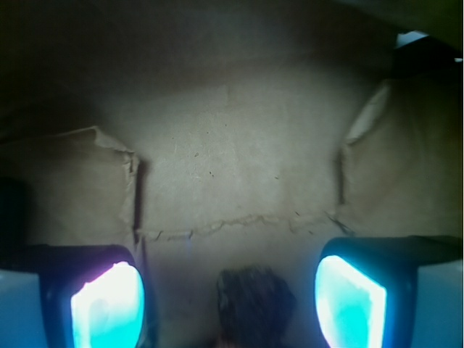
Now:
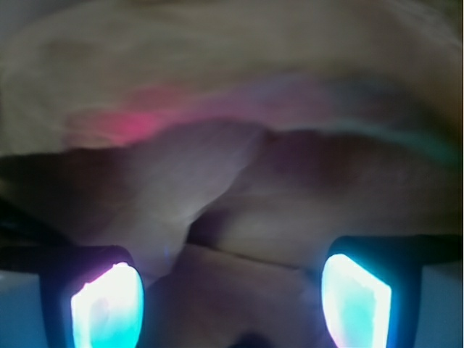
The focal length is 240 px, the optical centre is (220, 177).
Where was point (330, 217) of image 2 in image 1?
[126, 107]
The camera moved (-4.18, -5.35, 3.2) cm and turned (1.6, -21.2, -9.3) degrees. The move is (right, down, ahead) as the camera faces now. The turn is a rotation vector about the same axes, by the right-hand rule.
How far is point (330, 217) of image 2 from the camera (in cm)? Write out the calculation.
Match in image 1: (126, 107)
Lens distortion: small
With the camera's turn undone = (126, 107) rotated by (-1.6, 21.2, 9.3) degrees = (230, 112)
Parallax in y = 112 - 217 = -105 px
Pixels from centre = 112 - 177 = -65 px
Depth = (focal length * move down - pixels from centre * move ahead) / parallax = (240 * (-5.35) - (-65) * 3.2) / (-105) = (-1284 - (-208)) / (-105) = -1076 / (-105) = 10.2 cm
